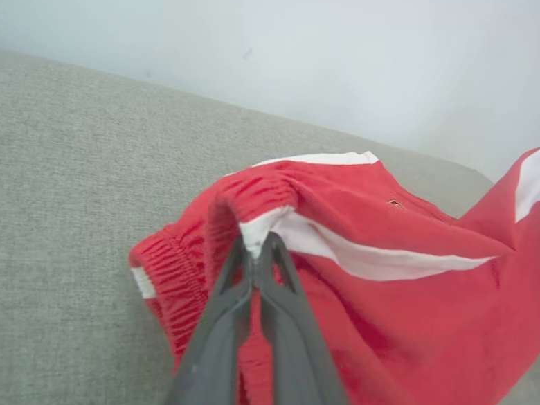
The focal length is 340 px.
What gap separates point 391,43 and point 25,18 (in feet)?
1.607

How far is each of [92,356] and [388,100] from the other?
2.004 ft

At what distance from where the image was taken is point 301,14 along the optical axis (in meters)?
0.472

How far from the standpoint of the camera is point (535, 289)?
0.756 feet

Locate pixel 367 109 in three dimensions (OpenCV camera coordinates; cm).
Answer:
(17.1, -16.1, 61.7)

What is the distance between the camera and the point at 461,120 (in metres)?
0.698

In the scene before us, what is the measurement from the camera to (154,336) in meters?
0.150

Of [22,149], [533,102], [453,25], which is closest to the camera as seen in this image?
[22,149]

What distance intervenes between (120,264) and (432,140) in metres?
0.702

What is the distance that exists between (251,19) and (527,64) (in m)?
0.522

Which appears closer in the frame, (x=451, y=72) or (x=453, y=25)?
(x=453, y=25)

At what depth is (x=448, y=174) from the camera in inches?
20.20

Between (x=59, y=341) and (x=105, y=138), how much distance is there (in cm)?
14.3

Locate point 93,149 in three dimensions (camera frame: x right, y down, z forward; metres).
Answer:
(-0.114, -0.034, 0.215)

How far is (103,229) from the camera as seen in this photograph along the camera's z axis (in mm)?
176

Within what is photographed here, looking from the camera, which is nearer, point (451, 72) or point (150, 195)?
point (150, 195)

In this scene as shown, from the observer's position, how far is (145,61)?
0.451 m

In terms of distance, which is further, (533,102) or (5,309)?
(533,102)

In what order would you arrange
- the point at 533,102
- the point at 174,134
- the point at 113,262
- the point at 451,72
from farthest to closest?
the point at 533,102
the point at 451,72
the point at 174,134
the point at 113,262

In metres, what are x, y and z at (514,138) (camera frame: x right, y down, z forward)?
(0.547, -0.142, 0.785)

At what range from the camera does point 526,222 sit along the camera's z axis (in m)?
0.237

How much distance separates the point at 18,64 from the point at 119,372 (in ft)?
0.807

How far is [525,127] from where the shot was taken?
0.767 m
